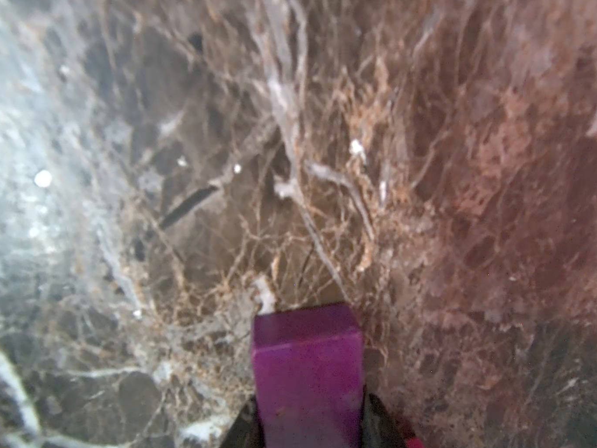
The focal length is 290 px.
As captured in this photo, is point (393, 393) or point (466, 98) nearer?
point (466, 98)

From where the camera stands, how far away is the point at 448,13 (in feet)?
0.226

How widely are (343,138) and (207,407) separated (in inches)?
3.37

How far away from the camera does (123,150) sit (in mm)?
68

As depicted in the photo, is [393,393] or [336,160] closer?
[336,160]

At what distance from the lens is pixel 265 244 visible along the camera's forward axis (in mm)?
79

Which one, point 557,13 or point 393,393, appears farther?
point 393,393

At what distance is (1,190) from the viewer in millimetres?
67

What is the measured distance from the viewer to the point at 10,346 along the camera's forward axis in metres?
0.078

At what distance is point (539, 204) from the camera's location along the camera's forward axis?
0.087 meters

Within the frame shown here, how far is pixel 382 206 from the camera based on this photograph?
80mm

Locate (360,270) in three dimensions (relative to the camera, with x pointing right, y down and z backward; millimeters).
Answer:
(18, 13, -85)

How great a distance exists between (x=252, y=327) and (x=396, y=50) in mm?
74

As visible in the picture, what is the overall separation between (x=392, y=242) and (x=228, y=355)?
5.8 centimetres

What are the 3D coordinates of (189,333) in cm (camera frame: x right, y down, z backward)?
(-3.1, 2.9, -8.4)

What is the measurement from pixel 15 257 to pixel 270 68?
0.237 feet

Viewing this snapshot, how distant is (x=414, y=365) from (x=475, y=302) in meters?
0.028

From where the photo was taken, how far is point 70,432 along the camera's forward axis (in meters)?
0.088

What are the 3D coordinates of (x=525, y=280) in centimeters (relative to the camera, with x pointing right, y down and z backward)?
(7.6, 1.8, -9.5)

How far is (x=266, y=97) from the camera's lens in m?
0.069

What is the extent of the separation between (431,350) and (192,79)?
4.04 inches
